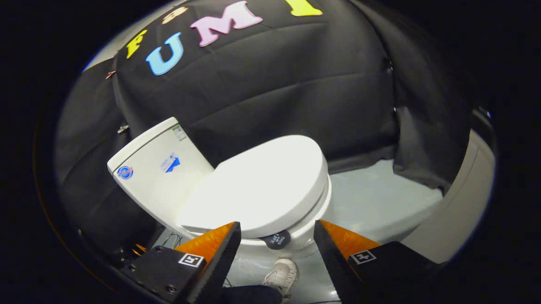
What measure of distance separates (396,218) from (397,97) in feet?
2.250

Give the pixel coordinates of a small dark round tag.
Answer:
(276, 240)

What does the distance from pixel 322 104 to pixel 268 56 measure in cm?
36.3

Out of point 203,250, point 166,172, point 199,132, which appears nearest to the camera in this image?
point 203,250

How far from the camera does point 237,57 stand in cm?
57.8

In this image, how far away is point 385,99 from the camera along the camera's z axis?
0.564 meters

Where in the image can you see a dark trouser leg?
(245, 302)

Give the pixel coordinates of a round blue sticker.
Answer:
(125,173)

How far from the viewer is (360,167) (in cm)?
73.2

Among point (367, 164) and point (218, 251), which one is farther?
point (367, 164)

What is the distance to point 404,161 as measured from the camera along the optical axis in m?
0.528

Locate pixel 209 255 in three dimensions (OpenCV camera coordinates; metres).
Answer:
(-0.045, 0.083, 0.076)

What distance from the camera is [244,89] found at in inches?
26.28

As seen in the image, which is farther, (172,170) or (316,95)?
(316,95)

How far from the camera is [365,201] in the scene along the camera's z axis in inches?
21.19

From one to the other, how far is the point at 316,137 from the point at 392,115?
0.463m

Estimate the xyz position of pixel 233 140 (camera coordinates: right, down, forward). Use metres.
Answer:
(-0.210, -0.075, 0.836)

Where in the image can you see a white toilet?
[297,240]

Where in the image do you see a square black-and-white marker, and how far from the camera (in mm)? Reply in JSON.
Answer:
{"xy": [191, 260], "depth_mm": 59}

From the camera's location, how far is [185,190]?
1.525ft

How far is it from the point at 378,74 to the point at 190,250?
0.902 m

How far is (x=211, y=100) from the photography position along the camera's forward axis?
724 mm

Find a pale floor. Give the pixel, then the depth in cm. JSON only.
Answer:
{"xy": [375, 201], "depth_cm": 51.4}
